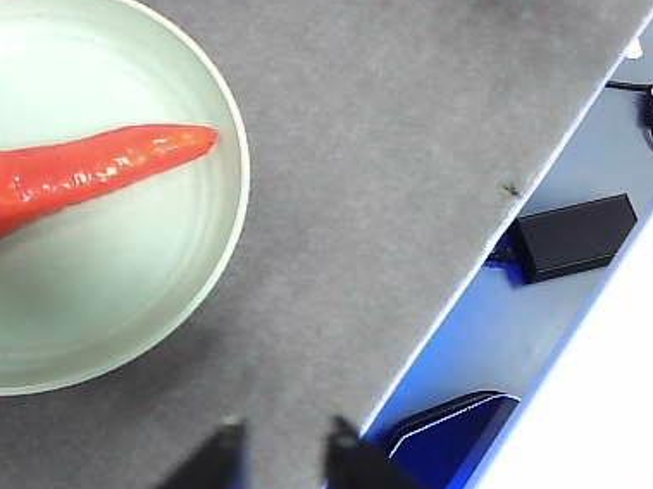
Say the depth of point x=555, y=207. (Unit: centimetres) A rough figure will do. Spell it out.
one hundred twenty-six centimetres
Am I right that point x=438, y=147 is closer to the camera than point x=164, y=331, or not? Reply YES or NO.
NO
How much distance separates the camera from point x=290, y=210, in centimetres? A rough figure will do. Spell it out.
thirty-seven centimetres
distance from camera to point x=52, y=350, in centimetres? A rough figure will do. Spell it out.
thirty-three centimetres
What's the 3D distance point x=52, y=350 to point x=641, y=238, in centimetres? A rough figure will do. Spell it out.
twenty-seven centimetres
